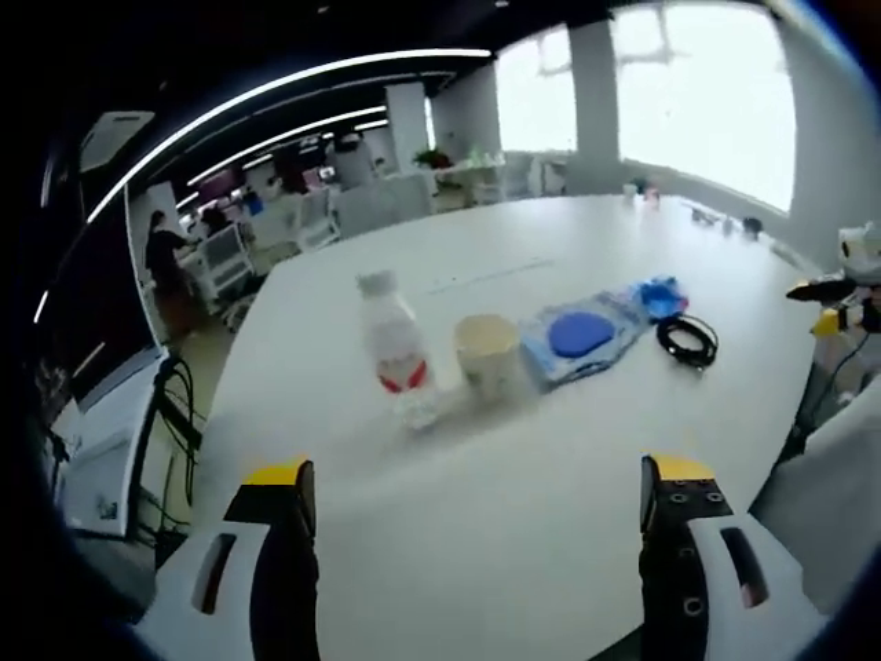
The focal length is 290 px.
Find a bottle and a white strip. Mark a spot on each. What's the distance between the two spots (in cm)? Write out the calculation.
Bottle: at (393, 336), depth: about 23.5 cm
White strip: at (377, 109), depth: about 420.7 cm
Gap in the image plane: about 479.6 cm
Depth gap = 420.7 - 23.5 = 397.2 cm
Total distance = sqrt(gap in the image plane^2 + depth gap^2) = sqrt(479.6^2 + 397.2^2) = 622.7 cm
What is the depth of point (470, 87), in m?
3.605
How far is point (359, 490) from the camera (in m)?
0.248
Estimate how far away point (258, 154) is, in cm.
366.7
